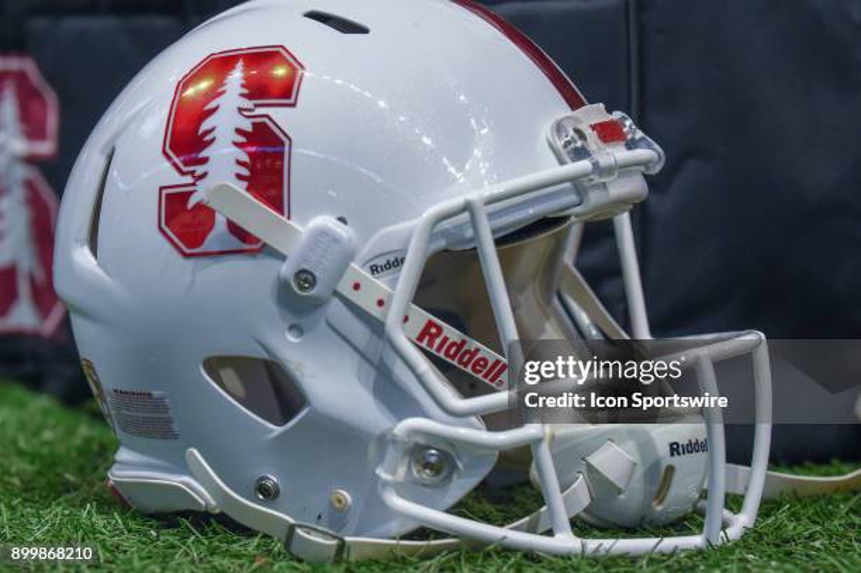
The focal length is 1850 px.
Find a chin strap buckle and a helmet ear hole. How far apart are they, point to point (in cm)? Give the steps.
Chin strap buckle: pixel (314, 544), depth ≈ 77.0 cm
Helmet ear hole: pixel (256, 387), depth ≈ 80.6 cm
Gap in the image plane ≈ 6.9 cm
Depth gap = 80.6 − 77.0 = 3.6 cm
Distance = √(gap in the image plane² + depth gap²) = √(6.9² + 3.6²) = 7.8 cm
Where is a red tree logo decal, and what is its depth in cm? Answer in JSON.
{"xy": [227, 145], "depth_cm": 77.7}
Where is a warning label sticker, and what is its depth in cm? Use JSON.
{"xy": [144, 414], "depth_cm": 81.1}
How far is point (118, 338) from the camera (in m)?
0.80
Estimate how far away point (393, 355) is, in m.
0.77
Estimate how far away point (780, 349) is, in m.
0.94
